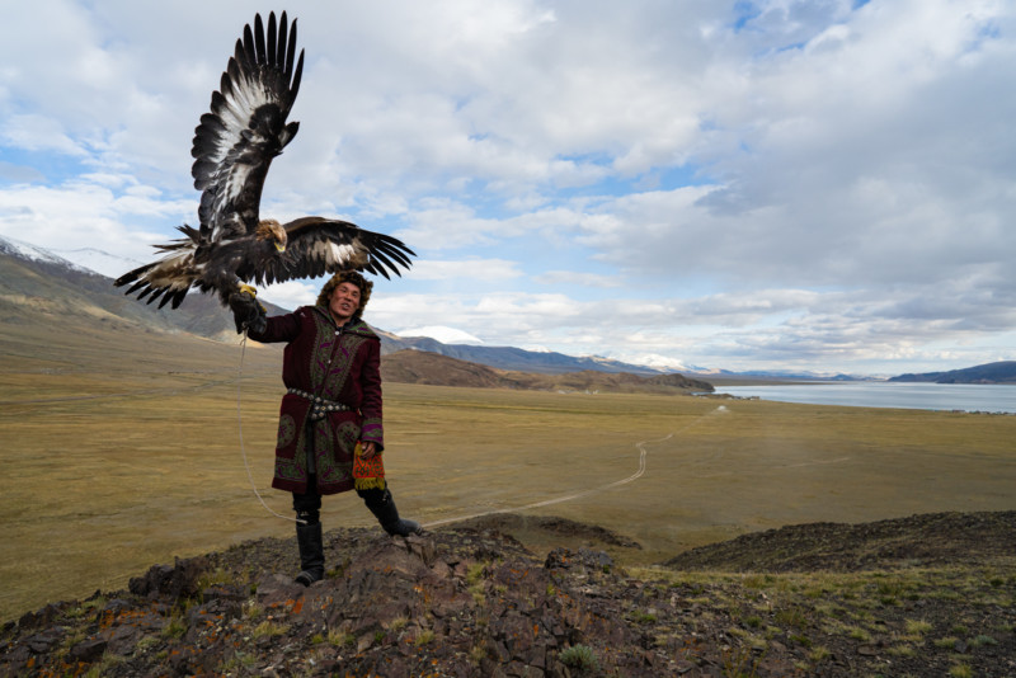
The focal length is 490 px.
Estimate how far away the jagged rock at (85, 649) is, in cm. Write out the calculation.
Edge pixels: (69, 650), (105, 650)
True span ≈ 25.9 cm
Span in pixels = 105 - 69 = 36 px
Depth = focal length * true span / span in pixels = 490 * 25.9 / 36 = 352.5 cm
